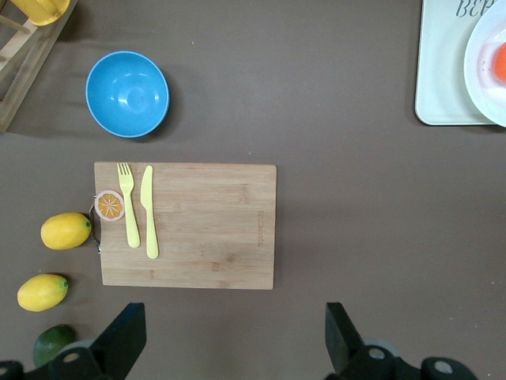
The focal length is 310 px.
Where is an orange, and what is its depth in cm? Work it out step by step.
Pixel: (109, 203)
Endpoints: (109, 190), (109, 221)
Size in the image = 221 - 190 = 31 px
True size ≈ 5.7 cm
Depth = focal length × true size / size in the image = 310 × 5.7 / 31 = 57.0 cm
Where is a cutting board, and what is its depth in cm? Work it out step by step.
Pixel: (215, 209)
Endpoints: (100, 223), (274, 227)
Size in the image = √((274 - 100)² + (227 - 223)²) = 174 px
True size ≈ 32.2 cm
Depth = focal length × true size / size in the image = 310 × 32.2 / 174 = 57.4 cm
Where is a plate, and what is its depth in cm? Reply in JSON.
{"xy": [485, 89], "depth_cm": 53.3}
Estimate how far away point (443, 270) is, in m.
0.59
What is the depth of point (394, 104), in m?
0.54
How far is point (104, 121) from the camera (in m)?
0.50
